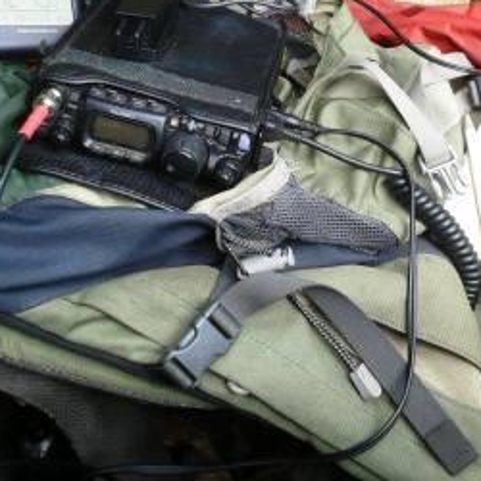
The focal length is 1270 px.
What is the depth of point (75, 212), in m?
0.700
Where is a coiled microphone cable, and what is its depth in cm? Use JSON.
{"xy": [472, 287], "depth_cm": 78.6}
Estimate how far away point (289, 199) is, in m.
0.722
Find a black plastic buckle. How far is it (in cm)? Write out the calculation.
Location: (201, 347)
Edges: (172, 379), (229, 312)
Size in pixels = sqrt((229 - 172)^2 + (379 - 312)^2) = 88 px
Real size: about 4.7 cm
Distance from the camera = focal length * real size / size in pixels = 1270 * 4.7 / 88 = 67.8 cm
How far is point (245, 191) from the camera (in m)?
0.708
